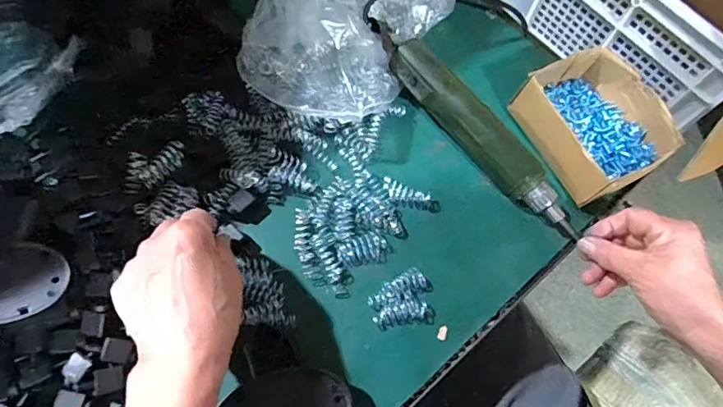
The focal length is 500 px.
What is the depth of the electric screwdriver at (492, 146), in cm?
46.2
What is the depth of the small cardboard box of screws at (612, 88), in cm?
46.9
